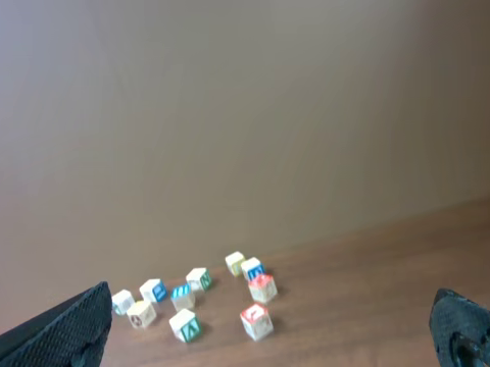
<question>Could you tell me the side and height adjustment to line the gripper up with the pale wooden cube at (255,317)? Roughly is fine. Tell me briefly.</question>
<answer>2 centimeters left and 28 centimeters down.</answer>
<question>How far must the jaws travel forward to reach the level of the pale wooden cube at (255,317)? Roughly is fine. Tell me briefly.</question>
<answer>Estimated 25 centimeters.</answer>
